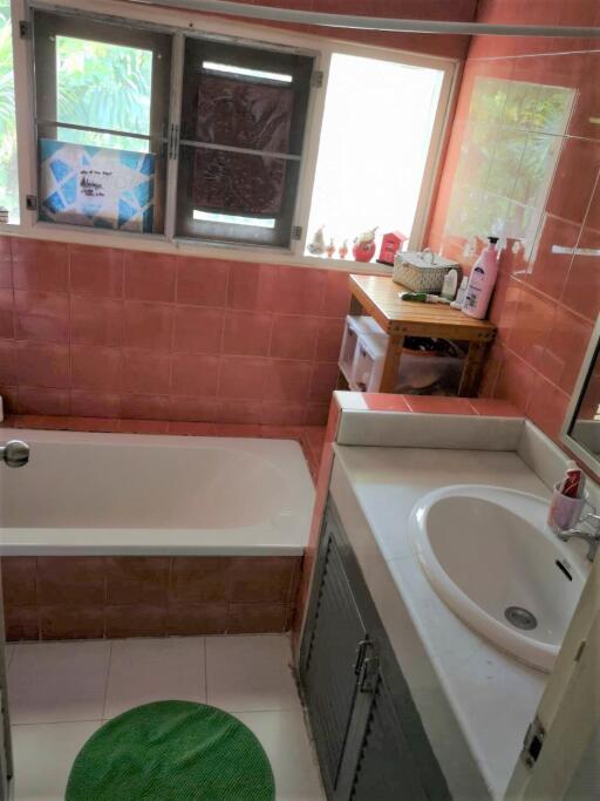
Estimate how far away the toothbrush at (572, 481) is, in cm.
139.0
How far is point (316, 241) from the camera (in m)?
2.646
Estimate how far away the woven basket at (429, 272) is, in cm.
228.9
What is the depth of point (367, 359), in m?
2.277
